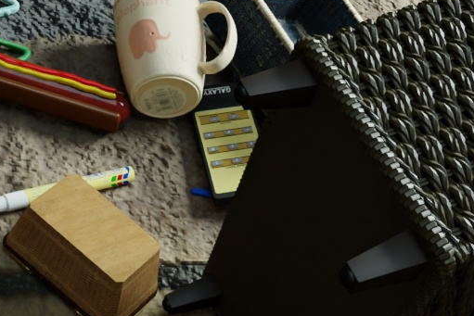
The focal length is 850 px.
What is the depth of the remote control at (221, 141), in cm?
77.0
